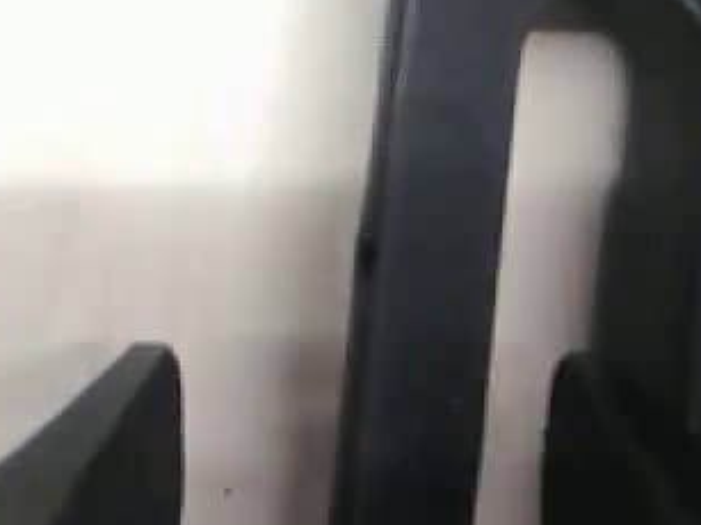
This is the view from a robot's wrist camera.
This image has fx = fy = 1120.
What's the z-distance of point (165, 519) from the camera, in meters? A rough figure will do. The camera is 0.11 meters from point (165, 519).
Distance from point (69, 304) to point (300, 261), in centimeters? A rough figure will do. Roughly 3 centimeters in a straight line.
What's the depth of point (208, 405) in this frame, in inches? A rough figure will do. I'd estimate 6 inches.
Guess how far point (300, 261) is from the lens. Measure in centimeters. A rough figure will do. Approximately 14 centimeters.
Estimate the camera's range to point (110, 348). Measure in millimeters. That's 137 millimeters.
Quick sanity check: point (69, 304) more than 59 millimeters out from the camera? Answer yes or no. Yes
